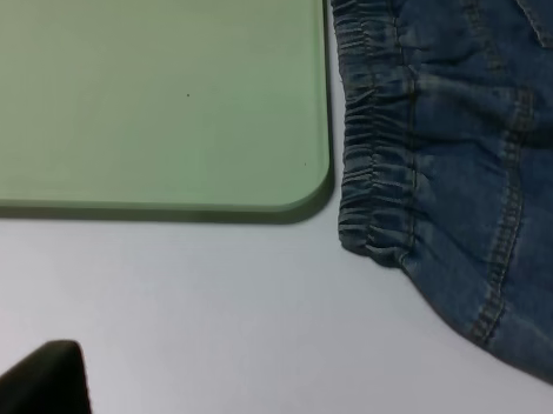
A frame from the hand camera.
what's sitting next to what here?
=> The denim garment is just to the right of the green tray-like item.
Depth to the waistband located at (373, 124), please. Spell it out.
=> four hundred seven millimetres
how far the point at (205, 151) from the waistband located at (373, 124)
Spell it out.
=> ninety-nine millimetres
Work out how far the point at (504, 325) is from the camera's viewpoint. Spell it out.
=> three hundred sixty millimetres
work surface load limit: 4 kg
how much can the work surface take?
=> 4 kg
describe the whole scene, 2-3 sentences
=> A flat, pale green item with a rounded corner, like a tray, fills the upper left. To its right is a piece of blue denim clothing with a gathered elastic band. Both are on a plain white surface, and a dark shape, likely part of the gripper, pokes in at the bottom left.
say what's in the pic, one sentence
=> A pale green tray-like item and a blue denim garment with a gathered elastic edge lie on a white surface.
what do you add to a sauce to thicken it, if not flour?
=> Cornstarch mixed with cold water
